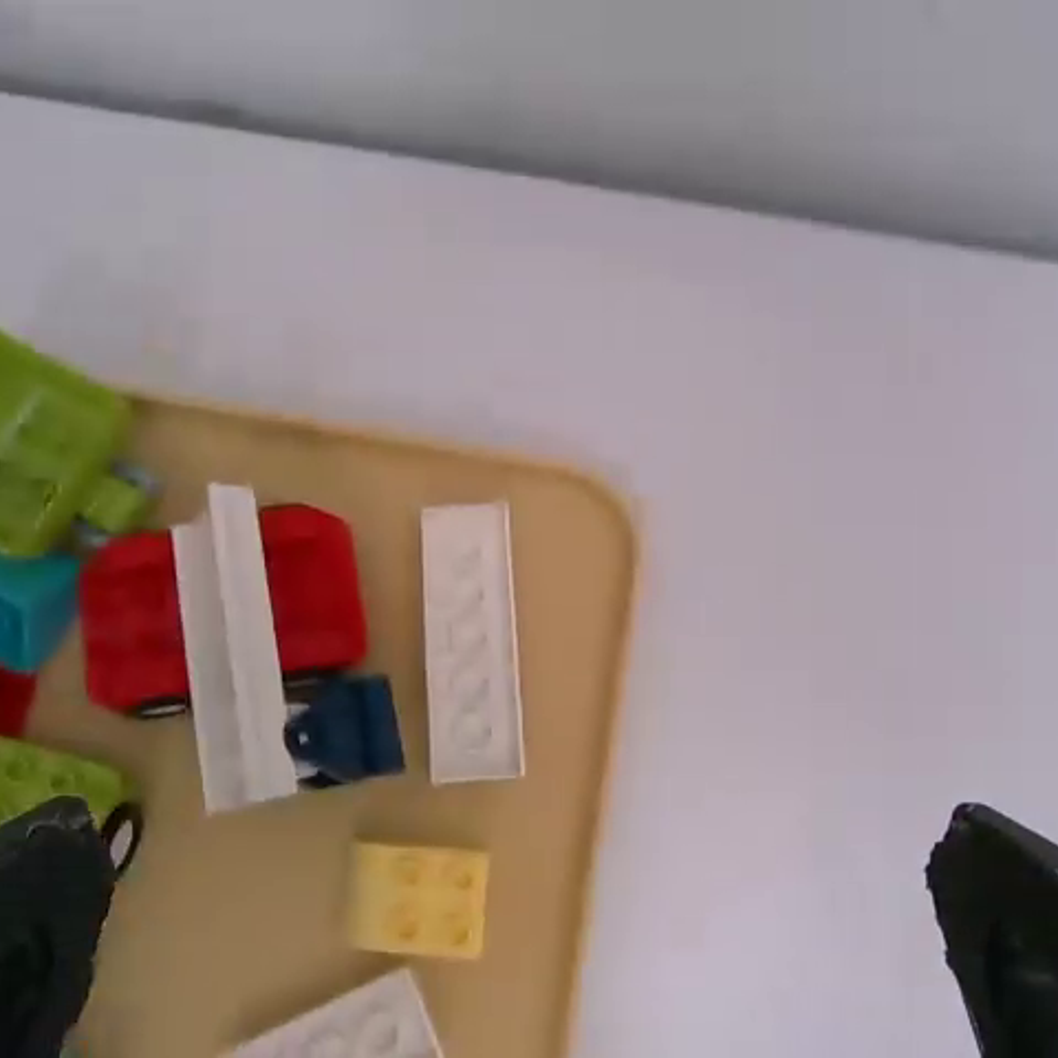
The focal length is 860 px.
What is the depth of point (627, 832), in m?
0.297
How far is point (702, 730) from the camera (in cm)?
30.6
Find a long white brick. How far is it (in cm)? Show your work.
Position in the image: (472, 640)
Opposite edges: (462, 505), (478, 780)
Span in pixels = √((478 − 462)² + (780 − 505)²) = 275 px
Physical span ≈ 9.6 cm
Distance from the camera = focal length × physical span / span in pixels = 860 × 9.6 / 275 = 30.0 cm
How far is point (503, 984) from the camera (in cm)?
28.4
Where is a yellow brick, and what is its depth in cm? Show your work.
Position in the image: (422, 898)
Opposite edges: (351, 896), (485, 906)
Span in pixels = √((485 − 351)² + (906 − 896)²) = 134 px
Physical span ≈ 4.3 cm
Distance from the camera = focal length × physical span / span in pixels = 860 × 4.3 / 134 = 27.6 cm
